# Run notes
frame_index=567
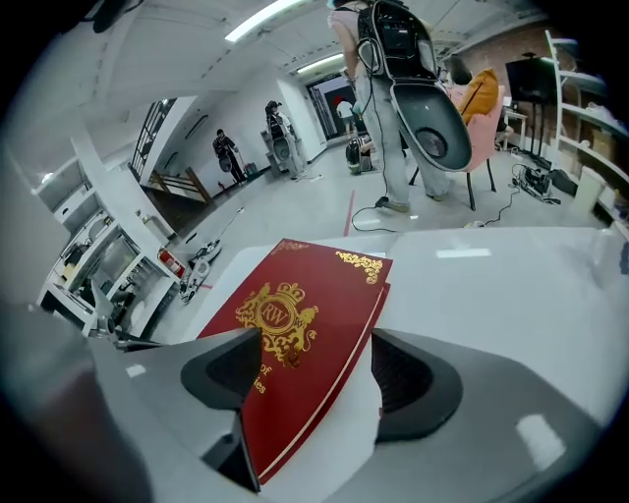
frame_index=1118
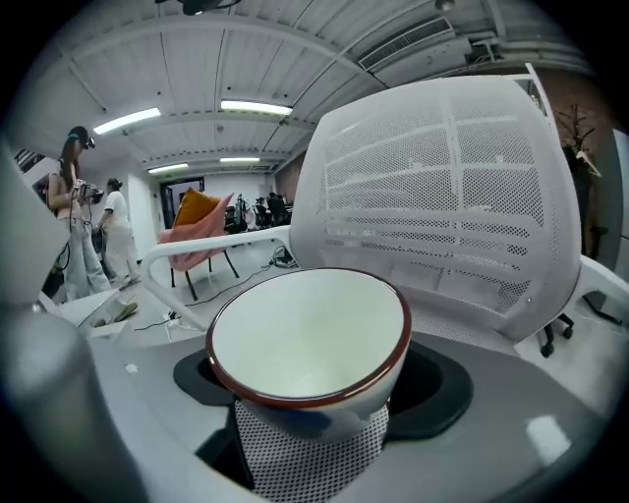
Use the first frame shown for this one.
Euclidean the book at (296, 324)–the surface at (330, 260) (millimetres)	78
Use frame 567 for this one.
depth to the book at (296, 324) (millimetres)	127
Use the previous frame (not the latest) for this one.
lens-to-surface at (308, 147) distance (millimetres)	3450
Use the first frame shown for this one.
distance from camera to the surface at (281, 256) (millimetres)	207
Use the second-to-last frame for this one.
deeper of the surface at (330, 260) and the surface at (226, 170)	surface at (226, 170)
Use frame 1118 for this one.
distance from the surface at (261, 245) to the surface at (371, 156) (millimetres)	3058
